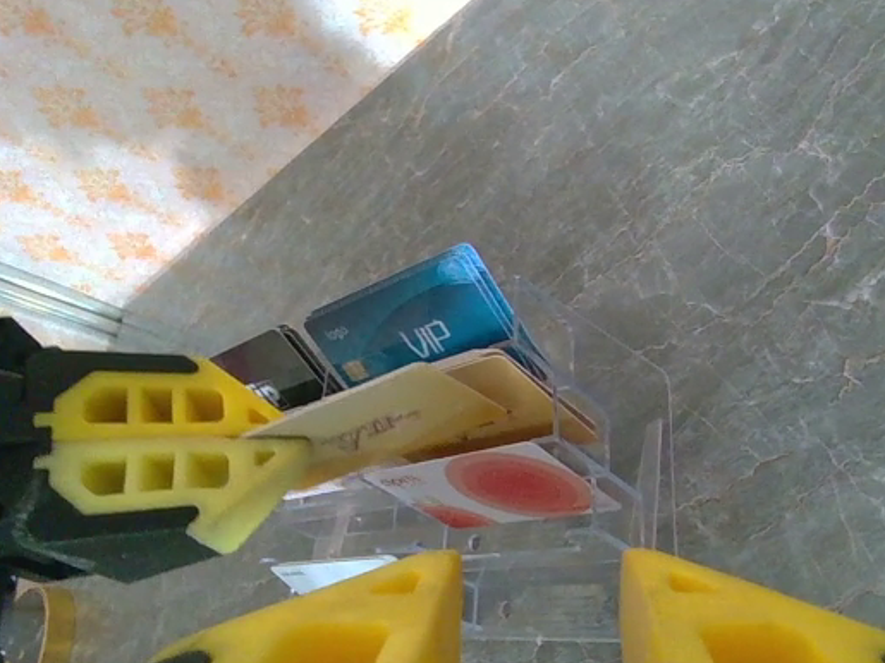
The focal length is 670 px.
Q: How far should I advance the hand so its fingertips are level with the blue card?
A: 0.139 m
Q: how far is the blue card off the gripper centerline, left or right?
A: Left: 0.034 m
